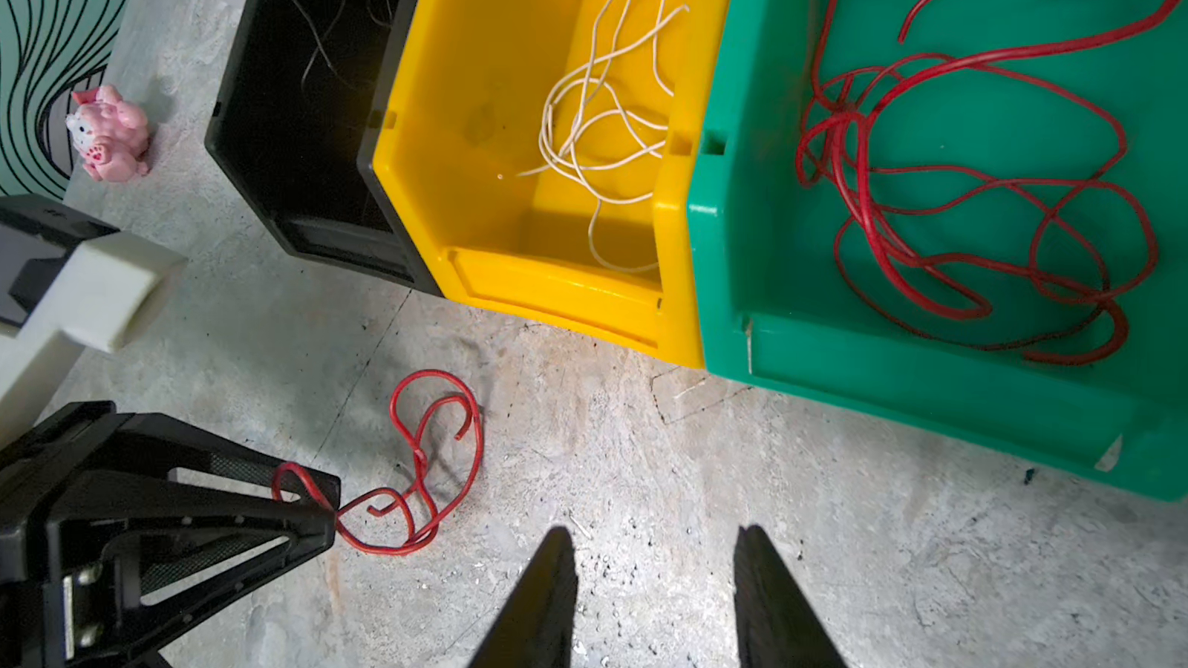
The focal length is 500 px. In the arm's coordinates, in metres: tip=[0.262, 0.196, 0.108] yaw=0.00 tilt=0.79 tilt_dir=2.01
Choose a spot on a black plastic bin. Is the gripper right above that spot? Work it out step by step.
Black plastic bin: at (292, 117)
Going straight down, the gripper lands at: (755, 472)
Gap right in the image ≈ -0.206 m
Gap up in the image ≈ 0.151 m
Image right, in the arm's axes = (cos(yaw), sin(yaw)) = (cos(0.00), sin(0.00)) = (1.000, 0.000)
Image up, in the arm's axes = (-sin(yaw), cos(yaw)) = (0.000, 1.000)
Move = gap right × image right + gap up × image up = -0.206 × (1.000, 0.000) + 0.151 × (0.000, 1.000) = (-0.206, 0.151) m
Goal = tip + move = (0.262, 0.196) + (-0.206, 0.151) = (0.056, 0.347) m
Length of the move = √((-0.206)² + 0.151²) = 0.255 m
Lined up (within 0.02 m)? 0.255 ≥ 0.02, so no
